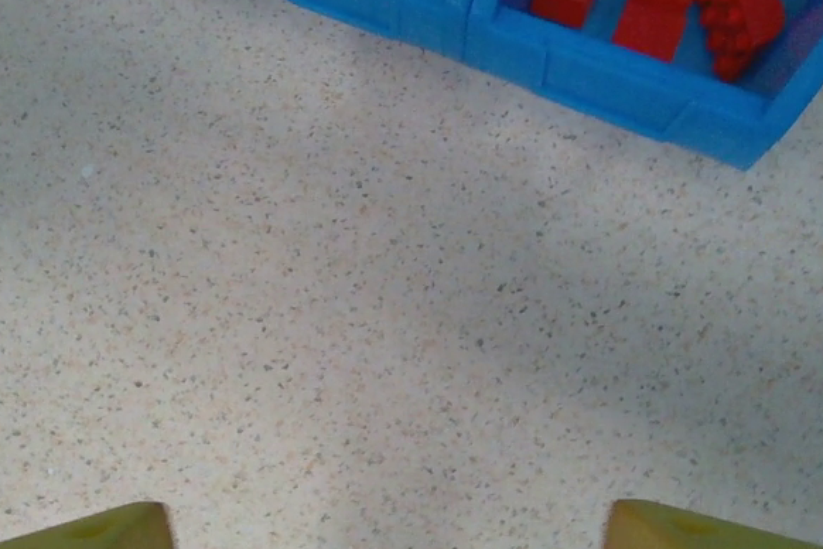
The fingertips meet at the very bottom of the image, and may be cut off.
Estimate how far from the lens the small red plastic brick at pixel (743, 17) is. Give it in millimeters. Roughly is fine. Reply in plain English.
Around 276 millimetres.
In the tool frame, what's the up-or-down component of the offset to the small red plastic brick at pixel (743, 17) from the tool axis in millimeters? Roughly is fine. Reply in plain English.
Just 89 millimetres up.
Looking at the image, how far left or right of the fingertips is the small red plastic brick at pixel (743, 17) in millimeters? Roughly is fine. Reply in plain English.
Just about 181 millimetres to the right.
